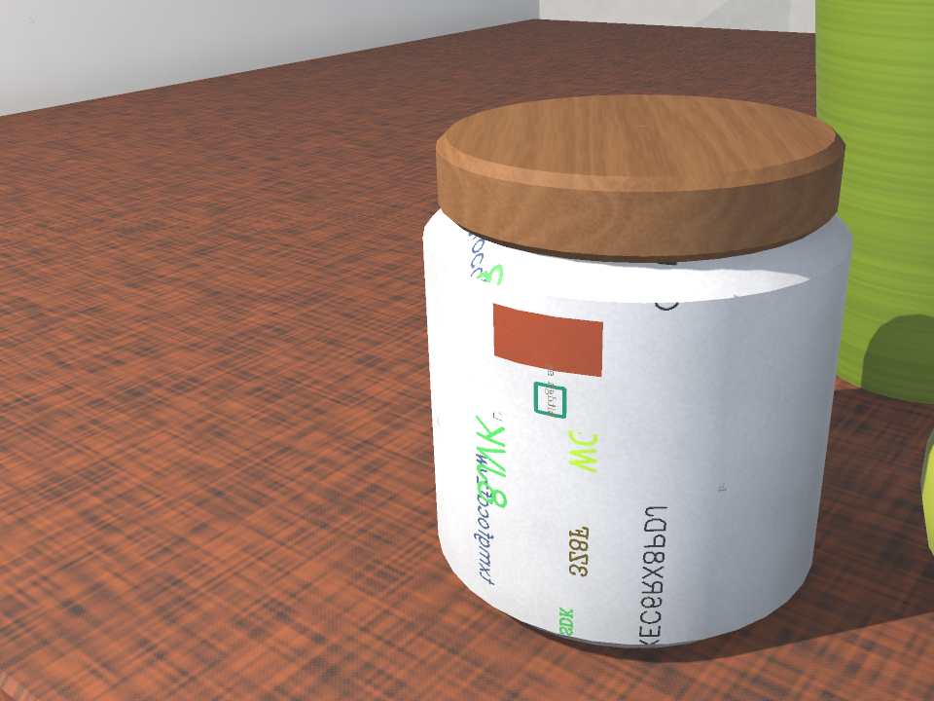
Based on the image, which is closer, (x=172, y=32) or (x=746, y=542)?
(x=746, y=542)

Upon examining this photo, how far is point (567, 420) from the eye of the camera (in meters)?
0.181

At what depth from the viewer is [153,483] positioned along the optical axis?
0.271m

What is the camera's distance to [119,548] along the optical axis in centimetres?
24.4

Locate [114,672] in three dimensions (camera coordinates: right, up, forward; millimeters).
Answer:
(-71, -65, 204)

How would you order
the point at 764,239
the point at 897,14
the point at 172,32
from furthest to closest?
the point at 172,32
the point at 897,14
the point at 764,239

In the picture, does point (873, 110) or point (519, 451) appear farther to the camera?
point (873, 110)

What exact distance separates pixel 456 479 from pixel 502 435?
22 millimetres

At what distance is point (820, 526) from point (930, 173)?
3.90 inches

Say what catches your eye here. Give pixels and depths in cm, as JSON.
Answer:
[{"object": "jar", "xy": [634, 359], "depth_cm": 17.3}]

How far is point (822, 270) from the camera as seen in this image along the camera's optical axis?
0.588 feet

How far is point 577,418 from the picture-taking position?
0.181 meters

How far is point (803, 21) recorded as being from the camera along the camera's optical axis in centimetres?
295.9

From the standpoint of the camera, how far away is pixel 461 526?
212 mm

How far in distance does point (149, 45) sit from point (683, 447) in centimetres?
79.3

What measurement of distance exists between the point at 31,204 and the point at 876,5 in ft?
1.421

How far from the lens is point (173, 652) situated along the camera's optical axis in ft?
0.686

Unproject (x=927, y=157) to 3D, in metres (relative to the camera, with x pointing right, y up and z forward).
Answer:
(0.121, 0.051, 0.265)
